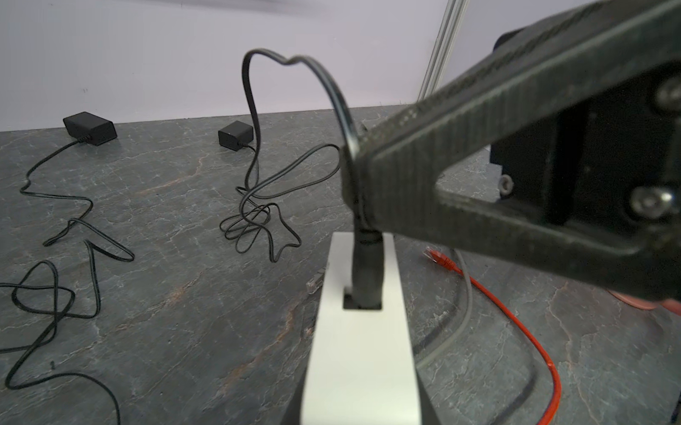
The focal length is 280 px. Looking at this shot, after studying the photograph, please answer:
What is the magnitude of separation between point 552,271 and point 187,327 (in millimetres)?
288

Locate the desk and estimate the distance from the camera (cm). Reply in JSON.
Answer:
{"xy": [160, 297], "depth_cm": 28.2}

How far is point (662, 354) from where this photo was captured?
1.075ft

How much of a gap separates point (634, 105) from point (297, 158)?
472 mm

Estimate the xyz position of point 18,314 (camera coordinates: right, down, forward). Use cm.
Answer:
(-27.3, 8.2, 25.3)

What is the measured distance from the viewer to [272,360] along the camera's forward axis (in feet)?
0.84

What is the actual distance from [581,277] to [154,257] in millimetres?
359

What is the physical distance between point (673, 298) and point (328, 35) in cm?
69.2

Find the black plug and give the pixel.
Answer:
(366, 271)

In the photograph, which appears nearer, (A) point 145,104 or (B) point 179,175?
(B) point 179,175

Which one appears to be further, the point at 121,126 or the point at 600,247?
the point at 121,126

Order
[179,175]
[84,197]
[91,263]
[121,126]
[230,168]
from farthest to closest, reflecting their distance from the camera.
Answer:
[121,126], [230,168], [179,175], [84,197], [91,263]

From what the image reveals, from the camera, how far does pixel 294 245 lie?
35.9 cm

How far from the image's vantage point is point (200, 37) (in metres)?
0.51

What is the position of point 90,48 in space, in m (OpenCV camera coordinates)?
(-0.375, -0.230, 0.449)

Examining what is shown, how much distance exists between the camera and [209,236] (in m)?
0.35

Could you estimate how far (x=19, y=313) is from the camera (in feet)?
0.83

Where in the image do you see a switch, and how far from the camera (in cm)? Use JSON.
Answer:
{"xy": [358, 364], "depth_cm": 6.1}

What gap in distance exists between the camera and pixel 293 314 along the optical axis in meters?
0.29

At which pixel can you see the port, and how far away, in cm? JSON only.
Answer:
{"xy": [350, 305], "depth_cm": 7.6}

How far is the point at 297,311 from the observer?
0.966 feet
